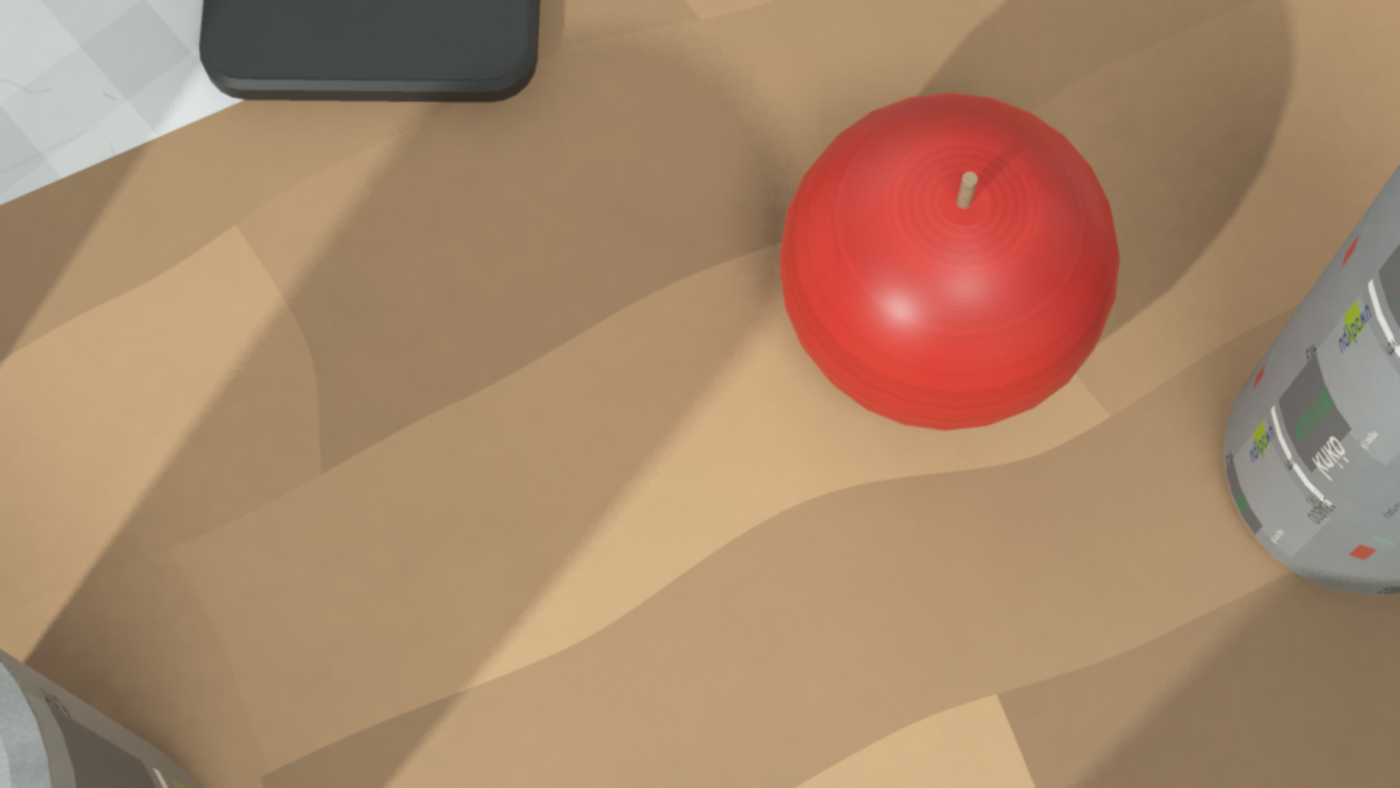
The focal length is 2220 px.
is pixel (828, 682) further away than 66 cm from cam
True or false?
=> False.
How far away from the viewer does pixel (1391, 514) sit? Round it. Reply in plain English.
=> Approximately 37 cm.
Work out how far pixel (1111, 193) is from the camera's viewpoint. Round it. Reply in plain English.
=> That's 45 cm.
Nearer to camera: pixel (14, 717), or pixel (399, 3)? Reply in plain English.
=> It looks like pixel (14, 717) is nearer.
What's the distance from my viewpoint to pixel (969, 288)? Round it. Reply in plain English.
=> That's 38 cm.
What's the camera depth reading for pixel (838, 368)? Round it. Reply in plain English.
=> I'd estimate 40 cm.
